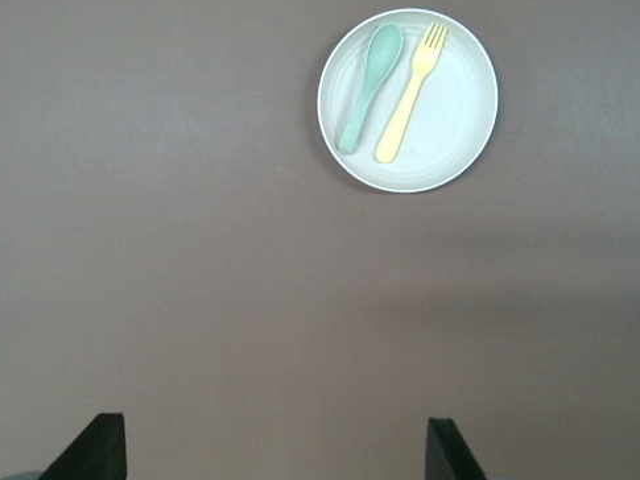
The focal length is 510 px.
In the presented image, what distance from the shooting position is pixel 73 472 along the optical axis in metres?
0.12

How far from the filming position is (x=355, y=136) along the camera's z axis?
59.0 centimetres

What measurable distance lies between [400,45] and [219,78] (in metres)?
0.21

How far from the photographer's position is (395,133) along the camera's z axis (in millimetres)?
594

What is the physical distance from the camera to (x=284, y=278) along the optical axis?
628 millimetres

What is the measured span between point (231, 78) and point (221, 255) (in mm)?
209

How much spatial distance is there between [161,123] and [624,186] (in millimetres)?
550

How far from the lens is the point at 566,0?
57.9 centimetres

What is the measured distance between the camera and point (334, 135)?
1.961 feet

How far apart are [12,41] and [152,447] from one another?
1.743ft

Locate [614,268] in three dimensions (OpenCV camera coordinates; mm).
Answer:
(354, 34, 618)

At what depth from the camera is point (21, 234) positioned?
62.5cm

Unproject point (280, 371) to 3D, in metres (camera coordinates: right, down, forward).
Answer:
(-0.050, 0.167, 0.643)

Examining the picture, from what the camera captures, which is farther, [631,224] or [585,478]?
[585,478]

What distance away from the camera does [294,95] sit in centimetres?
59.9

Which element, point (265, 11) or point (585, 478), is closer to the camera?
point (265, 11)

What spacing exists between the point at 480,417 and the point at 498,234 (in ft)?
0.77

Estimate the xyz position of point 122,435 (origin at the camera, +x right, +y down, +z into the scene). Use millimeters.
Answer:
(-58, 58, 148)

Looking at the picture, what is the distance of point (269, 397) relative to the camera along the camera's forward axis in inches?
25.53

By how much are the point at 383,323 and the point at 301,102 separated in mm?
285

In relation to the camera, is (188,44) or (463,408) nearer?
(188,44)
